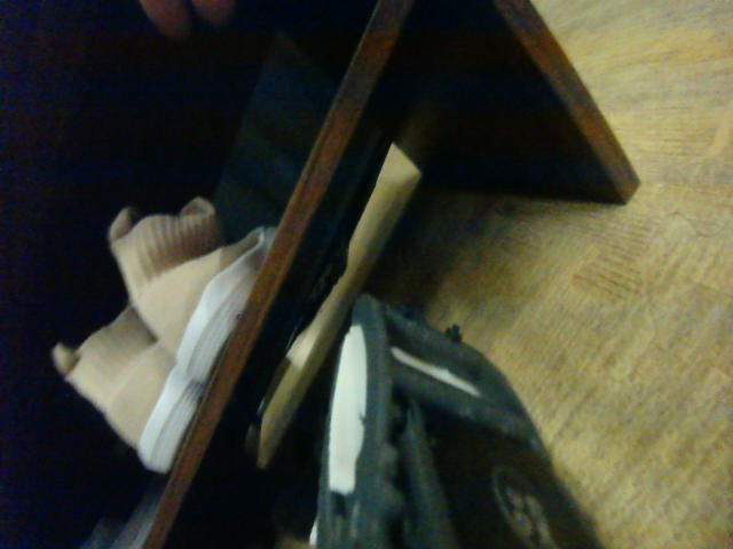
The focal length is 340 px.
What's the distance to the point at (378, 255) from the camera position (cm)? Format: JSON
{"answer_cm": 38.0}
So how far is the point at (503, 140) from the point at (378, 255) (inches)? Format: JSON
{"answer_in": 8.7}
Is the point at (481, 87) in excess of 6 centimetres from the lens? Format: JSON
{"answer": true}
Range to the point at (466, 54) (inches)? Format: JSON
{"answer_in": 5.1}
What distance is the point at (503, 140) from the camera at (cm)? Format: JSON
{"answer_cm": 17.5}
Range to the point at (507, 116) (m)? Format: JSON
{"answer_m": 0.152}
